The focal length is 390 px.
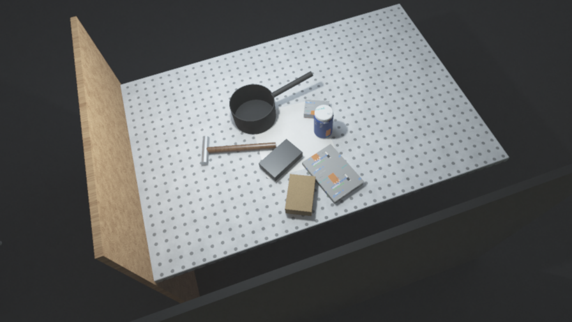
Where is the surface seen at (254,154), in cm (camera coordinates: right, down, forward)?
(-11.7, -2.5, 145.0)

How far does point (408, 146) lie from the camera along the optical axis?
4.692 ft

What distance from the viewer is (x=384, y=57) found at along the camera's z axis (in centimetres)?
163.7

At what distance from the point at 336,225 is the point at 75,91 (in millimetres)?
1842

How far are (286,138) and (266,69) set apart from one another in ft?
1.233

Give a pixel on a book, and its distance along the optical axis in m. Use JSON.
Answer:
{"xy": [332, 173], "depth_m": 1.372}

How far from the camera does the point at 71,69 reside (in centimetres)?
256.7

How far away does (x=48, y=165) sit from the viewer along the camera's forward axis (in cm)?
223.0

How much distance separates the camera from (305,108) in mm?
1499

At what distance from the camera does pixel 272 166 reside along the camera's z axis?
1384mm

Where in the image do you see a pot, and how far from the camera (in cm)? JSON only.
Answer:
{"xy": [258, 105], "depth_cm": 154.8}

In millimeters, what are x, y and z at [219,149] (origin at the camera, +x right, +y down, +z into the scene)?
(-246, -41, 1440)

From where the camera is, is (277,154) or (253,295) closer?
(253,295)

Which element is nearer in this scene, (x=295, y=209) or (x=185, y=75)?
(x=295, y=209)

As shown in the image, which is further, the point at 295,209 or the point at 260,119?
the point at 260,119

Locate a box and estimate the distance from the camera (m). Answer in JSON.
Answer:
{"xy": [300, 195], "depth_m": 1.319}

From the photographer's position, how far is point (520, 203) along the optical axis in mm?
1030

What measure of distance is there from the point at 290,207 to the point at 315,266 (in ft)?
1.493

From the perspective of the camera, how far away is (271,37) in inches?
102.68

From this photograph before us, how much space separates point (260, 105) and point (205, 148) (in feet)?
0.936
